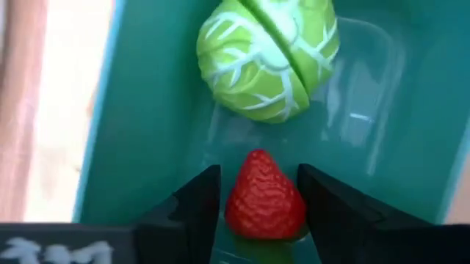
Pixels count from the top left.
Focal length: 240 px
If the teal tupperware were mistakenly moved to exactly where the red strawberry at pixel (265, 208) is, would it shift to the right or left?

Left.

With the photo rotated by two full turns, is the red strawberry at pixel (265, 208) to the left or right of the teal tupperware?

Left.

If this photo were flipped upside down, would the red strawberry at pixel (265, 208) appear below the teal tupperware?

No.

